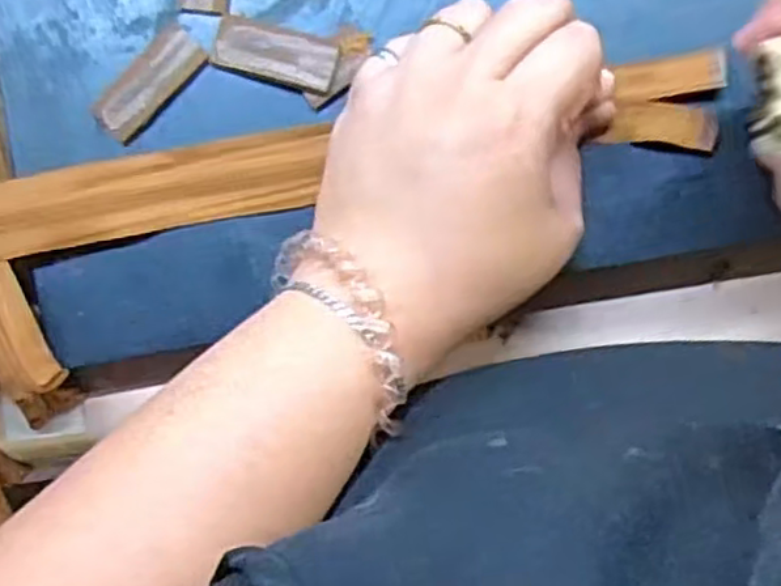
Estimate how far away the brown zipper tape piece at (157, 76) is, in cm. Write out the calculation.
Opposite edges: (194, 37), (104, 130)
Physical size: about 5.1 cm
Size in pixels = sqrt((194 - 104)^2 + (130 - 37)^2) = 129 px
Focal length: about 870 px
Depth = focal length * physical size / size in pixels = 870 * 5.1 / 129 = 34.4 cm
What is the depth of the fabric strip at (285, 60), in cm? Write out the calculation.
Opposite edges: (211, 49), (344, 82)
Physical size: about 5.4 cm
Size in pixels = sqrt((344 - 211)^2 + (82 - 49)^2) = 137 px
Depth = focal length * physical size / size in pixels = 870 * 5.4 / 137 = 34.3 cm
